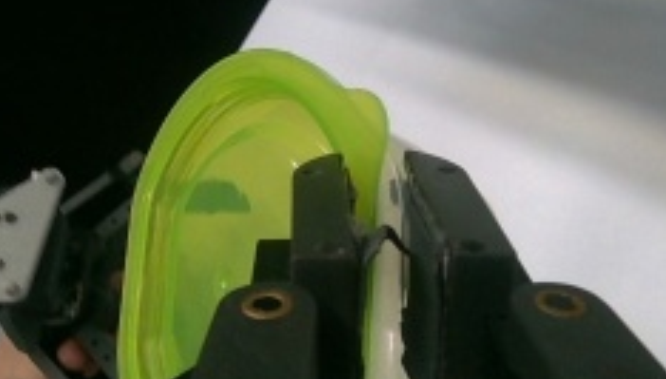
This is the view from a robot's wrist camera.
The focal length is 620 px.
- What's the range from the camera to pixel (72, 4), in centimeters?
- Roughly 105.0 centimeters.
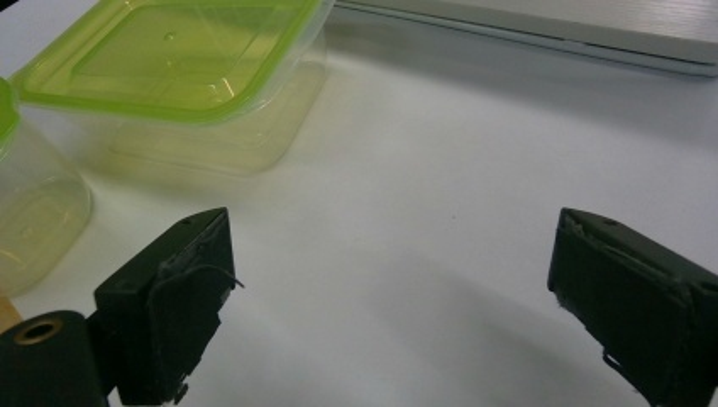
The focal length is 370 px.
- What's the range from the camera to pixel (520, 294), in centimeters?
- Roughly 12.9 centimeters.
